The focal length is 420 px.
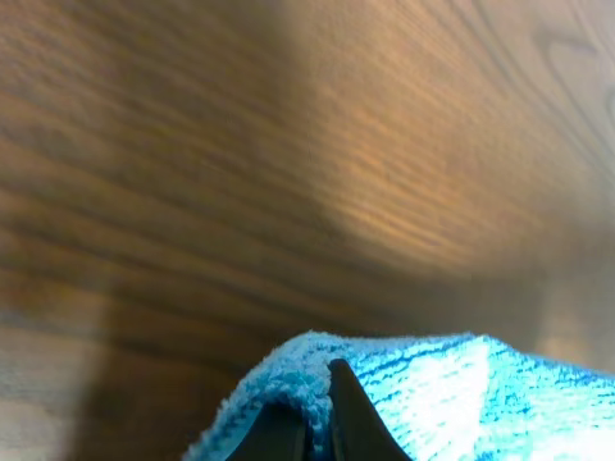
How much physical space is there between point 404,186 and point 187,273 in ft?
0.38

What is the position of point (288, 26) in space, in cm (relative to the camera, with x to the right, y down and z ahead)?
(-0.7, -7.9, 16.1)

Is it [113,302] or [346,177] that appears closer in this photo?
[113,302]

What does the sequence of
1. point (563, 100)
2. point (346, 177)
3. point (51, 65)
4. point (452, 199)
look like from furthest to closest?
point (563, 100), point (452, 199), point (346, 177), point (51, 65)

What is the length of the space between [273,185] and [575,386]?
0.581 feet

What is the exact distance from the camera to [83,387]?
0.12m

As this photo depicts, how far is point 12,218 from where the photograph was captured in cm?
11.1

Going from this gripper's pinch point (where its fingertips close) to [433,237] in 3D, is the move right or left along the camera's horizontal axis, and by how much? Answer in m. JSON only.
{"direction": "right", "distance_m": 0.068}

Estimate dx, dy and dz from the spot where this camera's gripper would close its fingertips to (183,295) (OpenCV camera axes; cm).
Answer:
(-4.2, -1.2, 4.6)

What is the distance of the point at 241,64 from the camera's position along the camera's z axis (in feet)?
0.49

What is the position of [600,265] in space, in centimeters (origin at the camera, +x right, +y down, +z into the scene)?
(26.8, 3.2, 37.5)

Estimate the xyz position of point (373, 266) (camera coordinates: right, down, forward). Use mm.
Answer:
(31, 17, 195)

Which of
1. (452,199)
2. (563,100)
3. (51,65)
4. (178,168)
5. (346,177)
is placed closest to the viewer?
(51,65)

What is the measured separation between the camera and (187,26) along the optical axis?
137 mm

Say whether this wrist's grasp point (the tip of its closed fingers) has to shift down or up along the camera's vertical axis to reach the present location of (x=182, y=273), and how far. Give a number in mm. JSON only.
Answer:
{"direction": "up", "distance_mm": 20}

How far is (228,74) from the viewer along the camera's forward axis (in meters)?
0.15

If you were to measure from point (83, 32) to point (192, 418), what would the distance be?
127mm

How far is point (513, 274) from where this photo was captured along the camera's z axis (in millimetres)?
277

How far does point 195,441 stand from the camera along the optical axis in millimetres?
146

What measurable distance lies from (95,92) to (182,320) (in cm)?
7.6

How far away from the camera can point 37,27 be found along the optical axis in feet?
0.37

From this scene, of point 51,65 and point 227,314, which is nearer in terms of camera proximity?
point 51,65

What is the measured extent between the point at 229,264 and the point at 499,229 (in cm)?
18.7

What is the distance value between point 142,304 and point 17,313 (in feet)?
0.11

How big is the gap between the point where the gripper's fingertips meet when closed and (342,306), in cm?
9.1

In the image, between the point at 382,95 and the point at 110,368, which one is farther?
the point at 382,95

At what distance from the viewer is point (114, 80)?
0.409 ft
